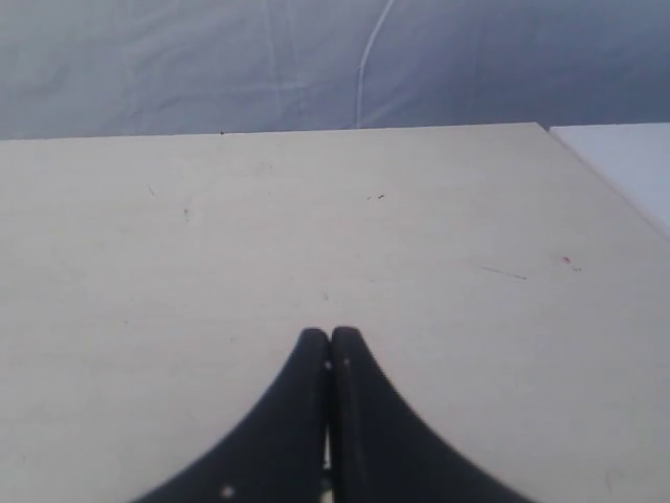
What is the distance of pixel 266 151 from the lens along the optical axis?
2.030 feet

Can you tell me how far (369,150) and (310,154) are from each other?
7.2cm

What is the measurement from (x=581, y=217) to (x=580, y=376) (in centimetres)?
21.6

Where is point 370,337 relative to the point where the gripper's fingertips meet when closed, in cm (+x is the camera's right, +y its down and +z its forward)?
(2.7, 4.6, 25.4)

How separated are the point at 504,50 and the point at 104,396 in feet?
2.31

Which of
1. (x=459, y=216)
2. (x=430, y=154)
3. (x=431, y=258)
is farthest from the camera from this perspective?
(x=430, y=154)

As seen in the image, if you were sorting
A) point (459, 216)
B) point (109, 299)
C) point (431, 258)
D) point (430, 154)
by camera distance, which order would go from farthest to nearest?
1. point (430, 154)
2. point (459, 216)
3. point (431, 258)
4. point (109, 299)

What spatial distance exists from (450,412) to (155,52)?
64.6cm

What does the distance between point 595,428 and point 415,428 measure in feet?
0.98

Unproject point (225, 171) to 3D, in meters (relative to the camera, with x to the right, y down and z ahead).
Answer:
(-0.121, -0.066, 0.577)

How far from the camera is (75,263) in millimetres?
437

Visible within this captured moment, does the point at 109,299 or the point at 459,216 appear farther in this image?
the point at 459,216

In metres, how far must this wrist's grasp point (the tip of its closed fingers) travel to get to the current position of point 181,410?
0.24

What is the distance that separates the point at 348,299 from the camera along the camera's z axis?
40.8 centimetres

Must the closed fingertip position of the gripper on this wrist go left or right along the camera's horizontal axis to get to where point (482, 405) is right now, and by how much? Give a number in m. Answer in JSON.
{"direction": "right", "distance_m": 0.095}

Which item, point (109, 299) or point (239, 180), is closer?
point (109, 299)

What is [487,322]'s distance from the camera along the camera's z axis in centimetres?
39.2

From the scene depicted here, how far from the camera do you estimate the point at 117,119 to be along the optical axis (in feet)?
2.58

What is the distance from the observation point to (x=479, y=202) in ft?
1.75

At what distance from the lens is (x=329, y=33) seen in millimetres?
744

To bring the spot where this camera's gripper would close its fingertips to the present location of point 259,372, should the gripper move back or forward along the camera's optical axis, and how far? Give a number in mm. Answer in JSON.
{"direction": "forward", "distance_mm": 226}

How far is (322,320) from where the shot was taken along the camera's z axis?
0.39 metres

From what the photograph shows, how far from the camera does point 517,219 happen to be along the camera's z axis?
0.51m

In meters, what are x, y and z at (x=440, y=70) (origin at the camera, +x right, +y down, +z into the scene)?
(0.161, -0.242, 0.783)

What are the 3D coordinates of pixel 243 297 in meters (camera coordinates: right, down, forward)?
(-0.071, 0.052, 0.407)

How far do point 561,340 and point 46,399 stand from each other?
0.35 metres
